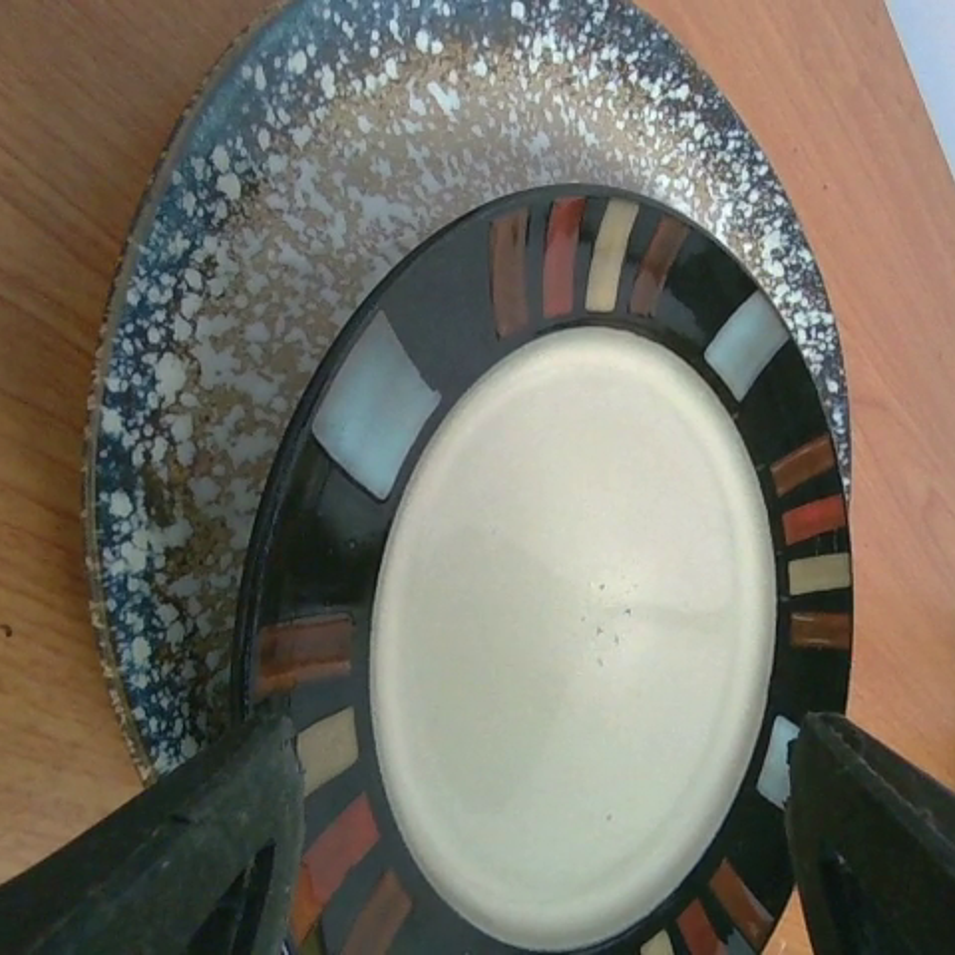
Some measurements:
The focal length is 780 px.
1. need to line the fingers up with the grey speckled plate near <359, 124>, which way, left or right?
1: right 2: left
2
2. Hand frame: the grey speckled plate near <359, 124>'s up/down offset from the tool axis?
1: up 7.1 cm 2: down 7.1 cm
1
3. What depth does the camera see the grey speckled plate near <359, 124> at?
1: 4.2 cm 2: 17.0 cm 3: 8.5 cm
2
